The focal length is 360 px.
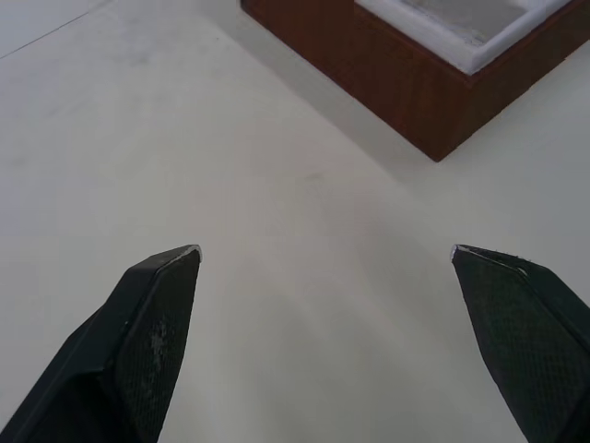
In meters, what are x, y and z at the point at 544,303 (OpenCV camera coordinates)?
(0.045, 0.015, 0.065)

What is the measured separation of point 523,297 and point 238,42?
218mm

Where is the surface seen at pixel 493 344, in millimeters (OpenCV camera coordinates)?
(45, 28, 81)

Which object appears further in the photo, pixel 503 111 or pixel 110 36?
pixel 110 36

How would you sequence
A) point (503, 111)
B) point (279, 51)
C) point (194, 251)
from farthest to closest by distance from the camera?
point (279, 51) > point (503, 111) > point (194, 251)

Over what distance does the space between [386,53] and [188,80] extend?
12.0cm

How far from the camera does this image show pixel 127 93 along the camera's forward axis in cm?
21.9

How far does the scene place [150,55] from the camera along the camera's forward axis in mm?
232

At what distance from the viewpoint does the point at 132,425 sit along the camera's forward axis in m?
0.060

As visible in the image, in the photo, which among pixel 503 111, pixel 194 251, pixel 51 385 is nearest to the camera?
pixel 51 385

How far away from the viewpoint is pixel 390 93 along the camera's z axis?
17.2 centimetres

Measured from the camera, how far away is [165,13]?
0.819 ft

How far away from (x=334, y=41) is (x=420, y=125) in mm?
61

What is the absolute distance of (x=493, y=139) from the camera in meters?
0.179

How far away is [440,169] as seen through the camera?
6.87 inches

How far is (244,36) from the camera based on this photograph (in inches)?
9.10

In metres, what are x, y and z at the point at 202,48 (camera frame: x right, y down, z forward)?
(-0.058, -0.109, 0.230)

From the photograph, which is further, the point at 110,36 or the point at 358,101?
the point at 110,36

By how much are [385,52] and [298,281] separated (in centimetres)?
10.6

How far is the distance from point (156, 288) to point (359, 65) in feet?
0.494

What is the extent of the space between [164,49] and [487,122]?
0.644 ft

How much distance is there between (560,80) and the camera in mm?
189

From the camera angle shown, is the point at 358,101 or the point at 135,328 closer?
the point at 135,328
